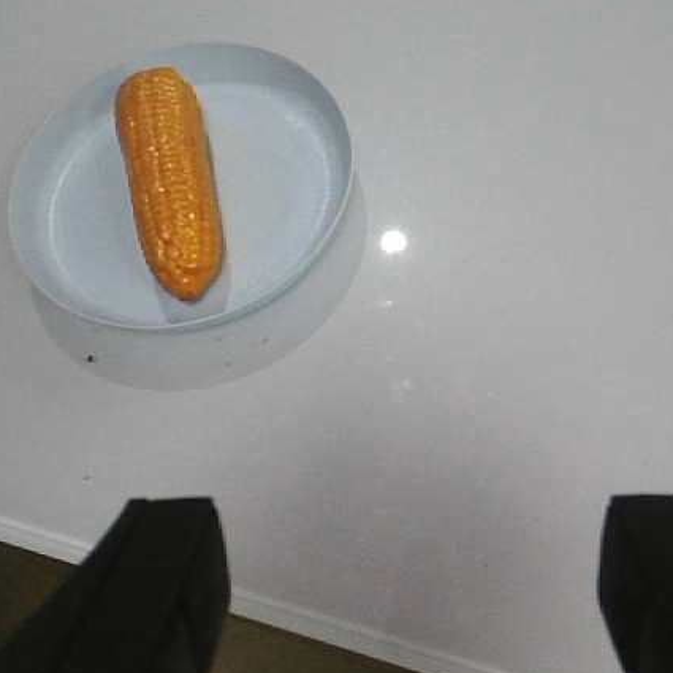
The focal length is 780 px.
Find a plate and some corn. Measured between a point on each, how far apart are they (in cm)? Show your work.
Plate: pixel (274, 122), depth ≈ 44.7 cm
Corn: pixel (157, 111), depth ≈ 39.9 cm
Gap across the image ≈ 5.3 cm
Depth gap = 44.7 - 39.9 = 4.8 cm
Distance = sqrt(gap across the image^2 + depth gap^2) = sqrt(5.3^2 + 4.8^2) = 7.2 cm
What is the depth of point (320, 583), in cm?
33.6
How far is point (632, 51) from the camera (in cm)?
44.5
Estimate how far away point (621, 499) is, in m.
0.107
